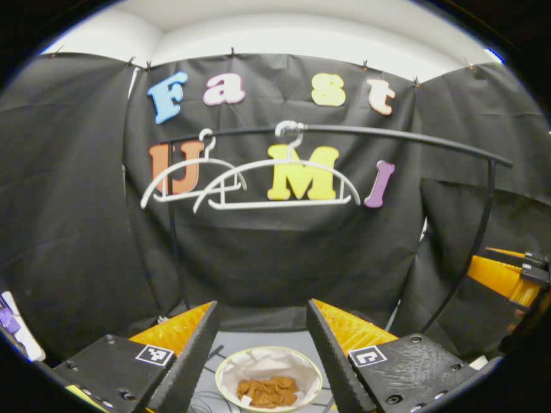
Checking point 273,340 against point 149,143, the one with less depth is point 149,143.
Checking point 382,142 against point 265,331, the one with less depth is point 382,142.
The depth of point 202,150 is 37.1 inches.
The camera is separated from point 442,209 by 29.8 inches.
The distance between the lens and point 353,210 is 39.4 inches.
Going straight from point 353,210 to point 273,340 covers 42.4 inches.
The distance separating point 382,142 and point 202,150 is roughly 35.9 inches.
